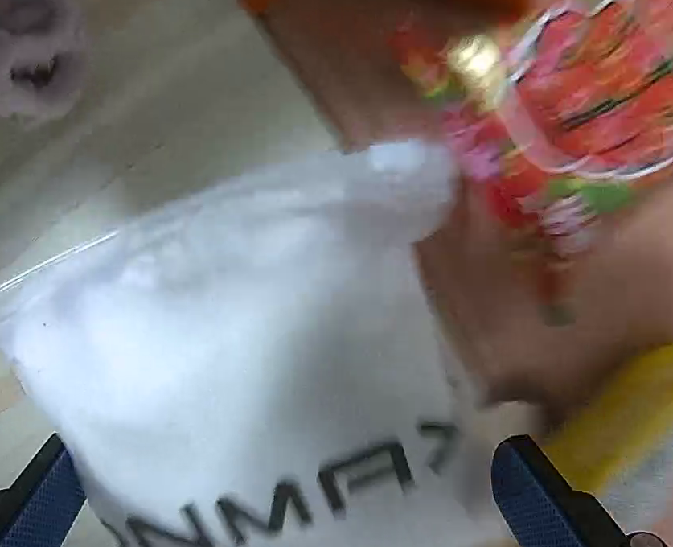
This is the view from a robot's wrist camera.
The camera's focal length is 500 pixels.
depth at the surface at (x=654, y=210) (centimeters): 13.5
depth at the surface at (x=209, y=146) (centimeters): 12.7
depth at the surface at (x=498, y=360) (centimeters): 13.8
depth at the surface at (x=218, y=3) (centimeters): 12.1
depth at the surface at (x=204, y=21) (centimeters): 12.2
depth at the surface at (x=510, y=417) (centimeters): 13.6
